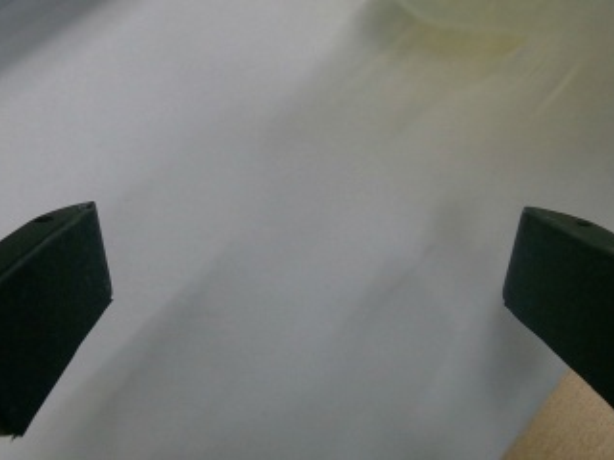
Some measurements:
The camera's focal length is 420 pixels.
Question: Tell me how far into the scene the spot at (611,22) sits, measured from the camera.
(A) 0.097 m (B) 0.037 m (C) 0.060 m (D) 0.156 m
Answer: D

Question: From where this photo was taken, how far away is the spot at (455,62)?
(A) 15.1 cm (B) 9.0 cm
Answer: A

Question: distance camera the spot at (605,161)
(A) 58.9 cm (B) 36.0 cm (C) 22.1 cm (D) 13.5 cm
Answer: D

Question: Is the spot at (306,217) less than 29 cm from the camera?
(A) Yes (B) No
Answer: A

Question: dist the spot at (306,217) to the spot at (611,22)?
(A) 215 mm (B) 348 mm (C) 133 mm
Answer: C

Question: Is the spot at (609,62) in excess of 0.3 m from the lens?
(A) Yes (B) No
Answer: B

